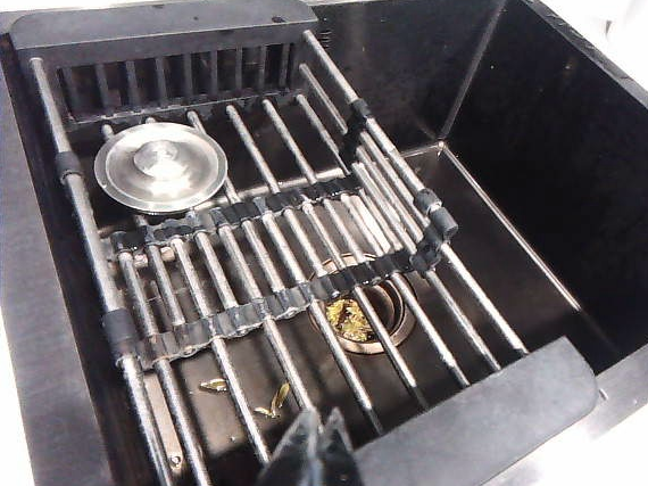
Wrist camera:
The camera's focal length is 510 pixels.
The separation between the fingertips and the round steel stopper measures 30.7 centimetres.
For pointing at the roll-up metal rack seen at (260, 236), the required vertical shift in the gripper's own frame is down.
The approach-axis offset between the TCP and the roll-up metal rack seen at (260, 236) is 25.4 centimetres.
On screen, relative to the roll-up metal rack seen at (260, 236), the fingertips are lower.
